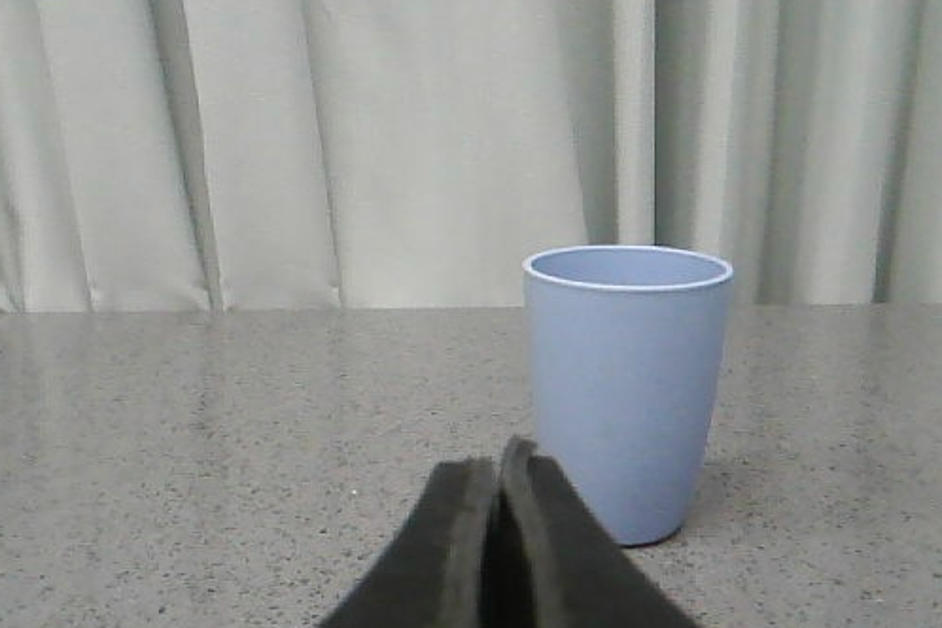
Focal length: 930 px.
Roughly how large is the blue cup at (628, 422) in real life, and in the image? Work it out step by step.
Physical size ≈ 12.1 cm
Opposite edges: (628, 246), (628, 543)
Apparent size = 543 - 246 = 297 px
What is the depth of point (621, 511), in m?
0.35
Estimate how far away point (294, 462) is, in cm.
43.1
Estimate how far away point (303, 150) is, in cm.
66.2
